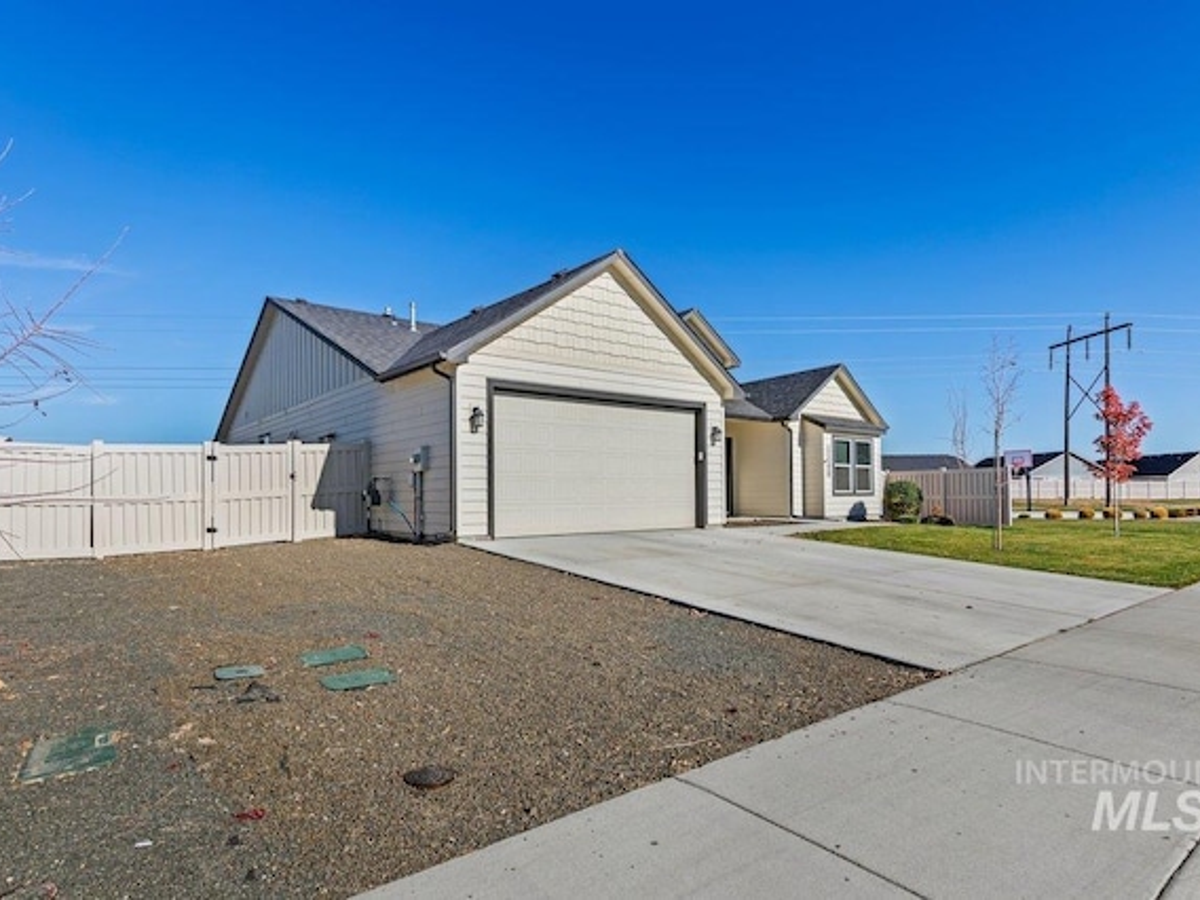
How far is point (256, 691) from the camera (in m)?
4.223
